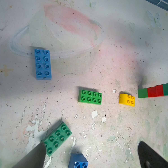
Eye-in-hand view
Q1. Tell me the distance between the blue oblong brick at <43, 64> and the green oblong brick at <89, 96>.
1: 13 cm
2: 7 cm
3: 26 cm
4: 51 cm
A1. 1: 13 cm

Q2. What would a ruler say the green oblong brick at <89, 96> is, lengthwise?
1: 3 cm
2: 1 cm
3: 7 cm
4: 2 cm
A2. 3: 7 cm

